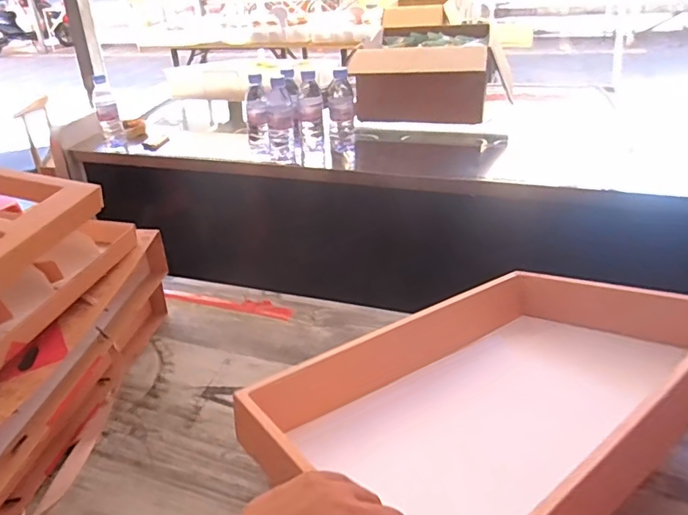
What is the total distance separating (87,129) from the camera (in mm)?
1295

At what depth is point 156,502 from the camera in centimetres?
56.7

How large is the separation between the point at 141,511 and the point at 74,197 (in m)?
0.365

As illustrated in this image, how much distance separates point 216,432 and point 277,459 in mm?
176

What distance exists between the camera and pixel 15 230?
0.551 meters

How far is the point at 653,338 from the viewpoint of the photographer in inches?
28.13

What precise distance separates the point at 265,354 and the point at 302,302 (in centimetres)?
12.4

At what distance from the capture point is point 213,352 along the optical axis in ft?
2.497

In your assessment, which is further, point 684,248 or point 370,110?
point 370,110

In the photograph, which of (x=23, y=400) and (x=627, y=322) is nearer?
(x=23, y=400)

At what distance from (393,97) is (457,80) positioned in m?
0.172

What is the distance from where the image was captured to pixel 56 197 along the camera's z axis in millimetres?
613

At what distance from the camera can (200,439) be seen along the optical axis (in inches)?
24.93

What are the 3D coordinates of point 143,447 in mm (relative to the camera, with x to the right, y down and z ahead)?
(-239, 222, 624)

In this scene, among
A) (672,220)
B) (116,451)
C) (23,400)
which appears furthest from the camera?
(672,220)

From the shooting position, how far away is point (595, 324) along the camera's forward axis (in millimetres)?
760

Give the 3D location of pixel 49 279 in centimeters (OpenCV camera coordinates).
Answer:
(-37.2, 2.8, 62.8)

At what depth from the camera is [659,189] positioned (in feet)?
7.671

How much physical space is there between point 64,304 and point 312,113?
72.1cm

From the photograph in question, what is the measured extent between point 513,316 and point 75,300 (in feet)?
2.000

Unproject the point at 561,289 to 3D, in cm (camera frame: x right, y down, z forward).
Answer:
(28.7, 3.8, 76.7)

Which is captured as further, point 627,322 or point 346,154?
point 346,154

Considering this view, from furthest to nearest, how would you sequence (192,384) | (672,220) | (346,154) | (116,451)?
(346,154) > (672,220) > (192,384) > (116,451)
